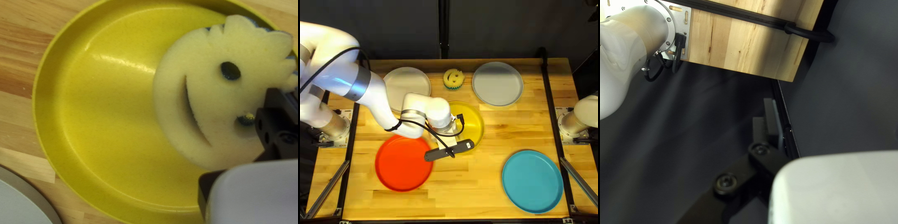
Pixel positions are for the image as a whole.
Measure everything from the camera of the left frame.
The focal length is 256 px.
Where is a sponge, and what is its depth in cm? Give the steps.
Position in the image: (215, 89)
Opposite edges: (184, 156), (255, 24)
Size in the image = √((255 − 184)² + (156 − 24)²) = 150 px
Real size ≈ 10.2 cm
Depth = focal length × real size / size in the image = 256 × 10.2 / 150 = 17.4 cm
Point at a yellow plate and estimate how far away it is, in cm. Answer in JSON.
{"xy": [103, 113], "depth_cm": 24.6}
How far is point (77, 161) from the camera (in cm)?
27.0
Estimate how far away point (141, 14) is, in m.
0.205
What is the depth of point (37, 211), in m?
0.313
